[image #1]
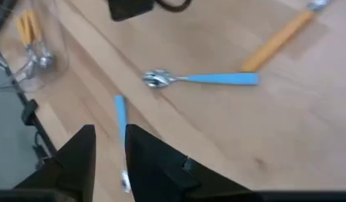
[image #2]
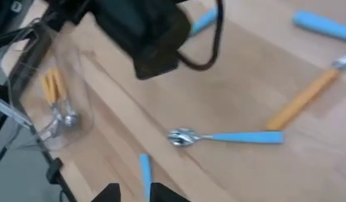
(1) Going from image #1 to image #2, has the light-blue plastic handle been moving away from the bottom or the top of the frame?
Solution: the top
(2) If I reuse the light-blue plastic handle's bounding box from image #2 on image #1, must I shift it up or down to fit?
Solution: up
